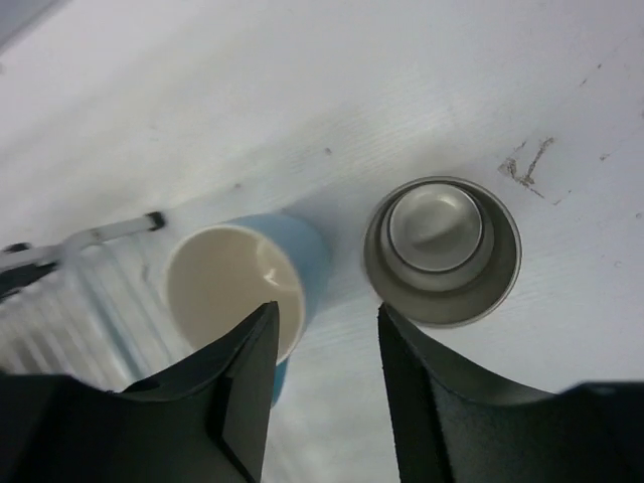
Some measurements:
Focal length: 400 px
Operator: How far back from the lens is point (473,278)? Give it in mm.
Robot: Approx. 255mm
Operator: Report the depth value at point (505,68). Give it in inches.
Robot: Approx. 9.6in
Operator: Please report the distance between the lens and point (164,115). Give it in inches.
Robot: Approx. 11.9in
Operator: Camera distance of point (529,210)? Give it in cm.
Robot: Approx. 25.7cm
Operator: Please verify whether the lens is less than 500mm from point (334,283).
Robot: Yes
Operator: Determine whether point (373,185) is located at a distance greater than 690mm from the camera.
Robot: No
